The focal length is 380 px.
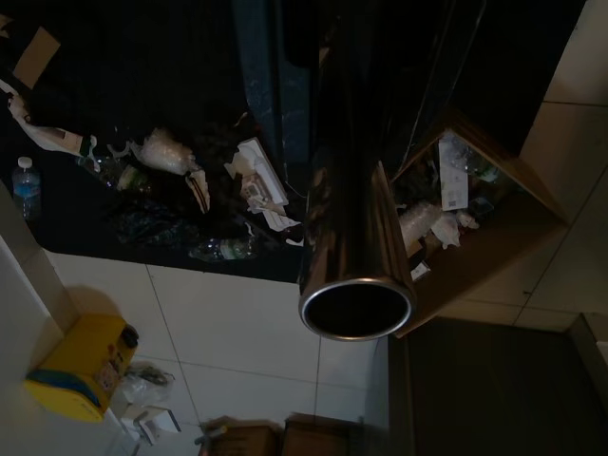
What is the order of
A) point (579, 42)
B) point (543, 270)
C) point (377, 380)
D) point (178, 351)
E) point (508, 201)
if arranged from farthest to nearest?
point (178, 351) > point (377, 380) > point (543, 270) > point (508, 201) > point (579, 42)

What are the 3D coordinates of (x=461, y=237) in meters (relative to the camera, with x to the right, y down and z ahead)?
(0.315, 0.005, 0.739)

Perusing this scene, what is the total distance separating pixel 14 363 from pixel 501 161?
1.197 metres

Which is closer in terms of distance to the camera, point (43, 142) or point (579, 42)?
point (579, 42)

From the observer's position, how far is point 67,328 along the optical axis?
112.0cm

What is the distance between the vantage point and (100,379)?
103.2cm

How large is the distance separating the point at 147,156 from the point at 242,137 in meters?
0.184

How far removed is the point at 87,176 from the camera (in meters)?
0.818

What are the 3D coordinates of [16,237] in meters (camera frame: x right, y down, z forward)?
(-0.709, 0.006, 0.931)

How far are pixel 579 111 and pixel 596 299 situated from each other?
0.465 m

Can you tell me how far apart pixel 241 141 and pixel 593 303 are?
0.846 metres

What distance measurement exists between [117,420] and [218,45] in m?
1.398

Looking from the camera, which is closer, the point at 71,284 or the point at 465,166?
the point at 465,166

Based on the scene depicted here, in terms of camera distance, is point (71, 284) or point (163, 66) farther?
point (71, 284)

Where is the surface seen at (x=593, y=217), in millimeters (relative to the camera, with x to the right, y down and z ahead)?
(558, -34, 709)

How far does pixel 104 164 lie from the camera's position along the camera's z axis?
30.18 inches

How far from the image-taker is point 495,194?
2.201 ft

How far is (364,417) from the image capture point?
1259mm

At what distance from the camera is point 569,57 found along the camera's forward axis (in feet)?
1.824

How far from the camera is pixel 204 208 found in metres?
0.755

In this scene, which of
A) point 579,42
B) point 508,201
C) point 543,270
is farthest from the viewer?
point 543,270

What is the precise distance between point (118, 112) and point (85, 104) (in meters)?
0.065

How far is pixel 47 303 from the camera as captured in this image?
1.041 metres
